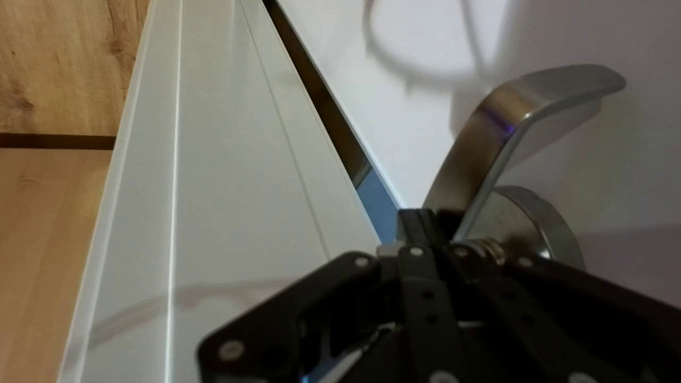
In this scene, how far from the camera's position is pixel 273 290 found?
238 millimetres

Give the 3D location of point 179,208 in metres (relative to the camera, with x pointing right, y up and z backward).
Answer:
(-0.115, -0.012, -0.273)

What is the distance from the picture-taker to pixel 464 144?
0.155m

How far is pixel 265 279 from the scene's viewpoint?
0.796ft

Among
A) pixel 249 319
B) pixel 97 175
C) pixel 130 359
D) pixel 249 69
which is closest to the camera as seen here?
pixel 249 319

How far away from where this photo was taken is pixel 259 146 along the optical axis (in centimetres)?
35.4

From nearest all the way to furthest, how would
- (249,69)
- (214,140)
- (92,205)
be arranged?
(214,140)
(249,69)
(92,205)

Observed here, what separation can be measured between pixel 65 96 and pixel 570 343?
1.209m

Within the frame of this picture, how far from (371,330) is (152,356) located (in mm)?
133

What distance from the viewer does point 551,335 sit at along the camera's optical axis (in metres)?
0.082

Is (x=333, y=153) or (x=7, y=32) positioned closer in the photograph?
(x=333, y=153)

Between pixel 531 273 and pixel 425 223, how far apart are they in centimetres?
4.5

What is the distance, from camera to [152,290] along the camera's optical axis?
0.226 metres

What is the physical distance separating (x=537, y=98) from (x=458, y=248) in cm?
6.3

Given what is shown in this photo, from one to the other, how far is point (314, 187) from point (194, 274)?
0.421 feet

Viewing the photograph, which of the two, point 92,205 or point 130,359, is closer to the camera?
point 130,359

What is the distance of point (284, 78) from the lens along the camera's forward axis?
49.2 centimetres

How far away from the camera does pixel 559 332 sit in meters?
0.083

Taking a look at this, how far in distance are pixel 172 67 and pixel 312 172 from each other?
0.771 feet

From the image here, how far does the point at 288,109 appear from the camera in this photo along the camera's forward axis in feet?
1.405

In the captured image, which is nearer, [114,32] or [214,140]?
[214,140]

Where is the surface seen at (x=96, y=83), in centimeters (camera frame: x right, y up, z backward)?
(-62.6, 27.6, -98.7)

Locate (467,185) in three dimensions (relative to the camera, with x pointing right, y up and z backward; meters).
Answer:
(0.048, 0.003, -0.153)
